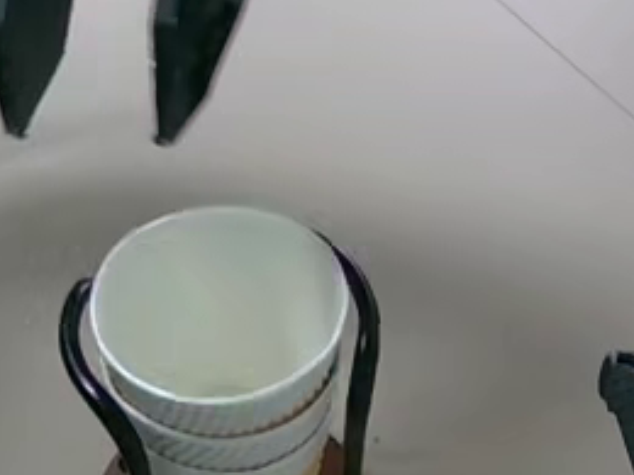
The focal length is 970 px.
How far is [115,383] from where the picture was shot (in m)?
0.248

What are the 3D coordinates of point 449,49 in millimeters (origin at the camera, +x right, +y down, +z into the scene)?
(73, -106, 569)

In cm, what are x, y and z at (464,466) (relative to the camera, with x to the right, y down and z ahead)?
(5.4, 8.6, 36.9)

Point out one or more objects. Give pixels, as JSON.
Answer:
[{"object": "paper cups", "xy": [215, 364]}]

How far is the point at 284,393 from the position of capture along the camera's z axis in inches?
9.38

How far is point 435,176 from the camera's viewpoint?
488 millimetres

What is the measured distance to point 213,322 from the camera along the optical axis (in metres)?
0.286

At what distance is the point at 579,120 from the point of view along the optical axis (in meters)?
0.523

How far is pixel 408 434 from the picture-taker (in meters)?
0.377

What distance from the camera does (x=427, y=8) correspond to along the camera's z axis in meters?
0.599

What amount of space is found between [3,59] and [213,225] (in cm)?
7.9

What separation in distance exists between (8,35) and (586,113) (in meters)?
0.341

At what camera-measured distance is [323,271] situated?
26.6cm
